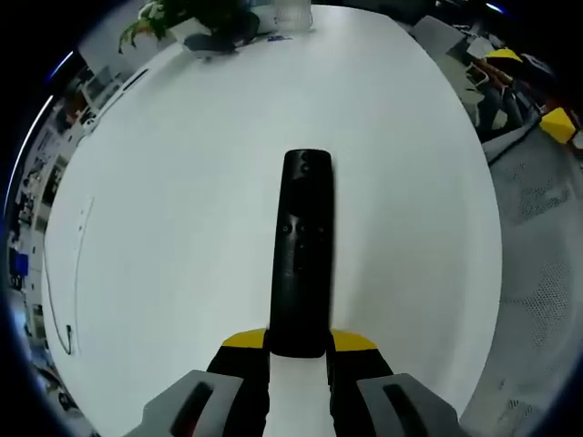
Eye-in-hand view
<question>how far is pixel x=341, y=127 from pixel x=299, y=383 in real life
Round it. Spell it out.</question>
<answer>twenty-four centimetres</answer>
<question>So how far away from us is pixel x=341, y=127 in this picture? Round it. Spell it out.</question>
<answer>eighteen centimetres</answer>
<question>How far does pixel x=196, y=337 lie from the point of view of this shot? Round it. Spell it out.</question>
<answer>thirteen centimetres</answer>
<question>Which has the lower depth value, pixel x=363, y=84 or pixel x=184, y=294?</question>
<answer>pixel x=184, y=294</answer>
